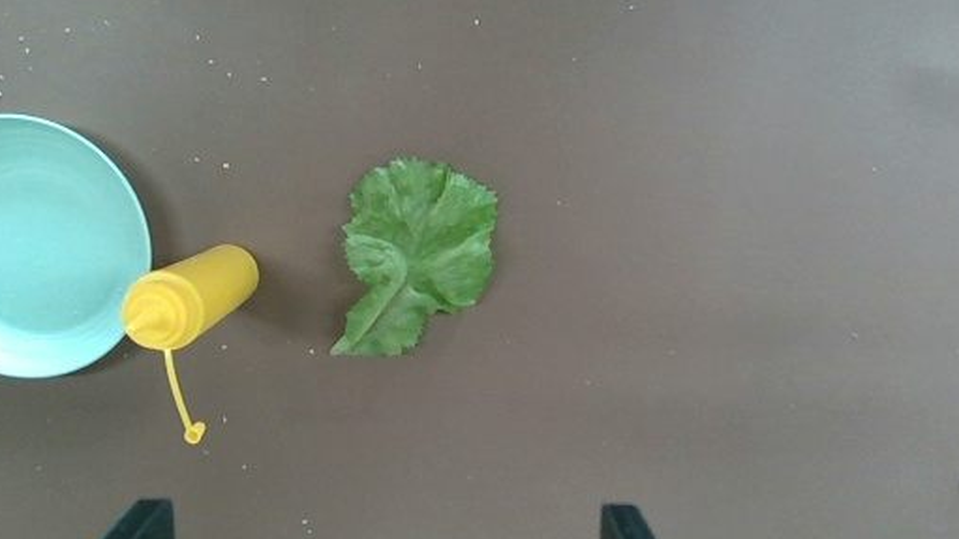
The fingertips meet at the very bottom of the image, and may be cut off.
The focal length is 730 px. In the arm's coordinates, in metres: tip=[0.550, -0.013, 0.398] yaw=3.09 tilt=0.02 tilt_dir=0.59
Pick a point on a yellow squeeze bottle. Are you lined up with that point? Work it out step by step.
Yellow squeeze bottle: at (177, 301)
Where the gripper would land: (431, 269)
Offset right in the image ≈ -0.142 m
Offset up in the image ≈ 0.004 m
Image right, in the arm's axes = (cos(yaw), sin(yaw)) = (cos(3.09), sin(3.09)) = (-0.999, 0.052)
Image up, in the arm's axes = (-sin(yaw), cos(yaw)) = (-0.052, -0.999)
Move = offset right * image right + offset up * image up = -0.142 * (-0.999, 0.052) + 0.004 * (-0.052, -0.999) = (0.142, -0.011) m
Goal = tip + move = (0.550, -0.013) + (0.142, -0.011) = (0.692, -0.024) m
Length of the move = sqrt(0.142^2 + (-0.011)^2) = 0.142 m
Lined up (within 0.02 m)? 0.142 >= 0.02, so no
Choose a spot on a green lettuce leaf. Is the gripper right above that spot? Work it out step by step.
Green lettuce leaf: at (419, 233)
Where the gripper would land: (431, 269)
Offset right in the image ≈ -0.009 m
Offset up in the image ≈ 0.028 m
Image right, in the arm's axes = (cos(yaw), sin(yaw)) = (cos(3.09), sin(3.09)) = (-0.999, 0.052)
Image up, in the arm's axes = (-sin(yaw), cos(yaw)) = (-0.052, -0.999)
Move = offset right * image right + offset up * image up = -0.009 * (-0.999, 0.052) + 0.028 * (-0.052, -0.999) = (0.008, -0.028) m
Goal = tip + move = (0.550, -0.013) + (0.008, -0.028) = (0.558, -0.041) m
Length of the move = sqrt(0.008^2 + (-0.028)^2) = 0.029 m
Lined up (within 0.02 m)? 0.029 >= 0.02, so no
